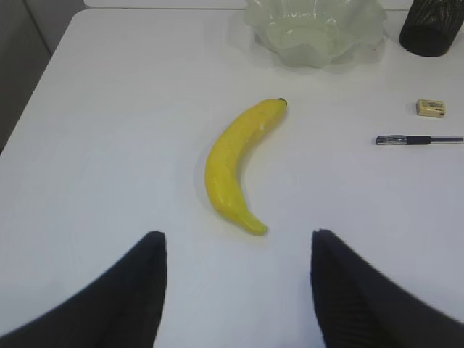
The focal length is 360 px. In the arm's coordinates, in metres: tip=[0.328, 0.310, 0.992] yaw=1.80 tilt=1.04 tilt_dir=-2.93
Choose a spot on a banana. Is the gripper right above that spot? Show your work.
Banana: at (235, 165)
Where the gripper would land: below the picture
Offset right in the picture ≈ 0.008 m
Offset up in the picture ≈ 0.195 m
Picture right, in the arm's axes = (cos(yaw), sin(yaw)) = (cos(1.80), sin(1.80)) = (-0.227, 0.974)
Picture up, in the arm's axes = (-sin(yaw), cos(yaw)) = (-0.974, -0.227)
Move = offset right * picture right + offset up * picture up = 0.008 * (-0.227, 0.974) + 0.195 * (-0.974, -0.227) = (-0.192, -0.036) m
Goal = tip + move = (0.328, 0.310) + (-0.192, -0.036) = (0.136, 0.274) m
Length of the move = sqrt((-0.192)^2 + (-0.036)^2) = 0.195 m
Lined up (within 0.02 m)? 0.195 >= 0.02, so no
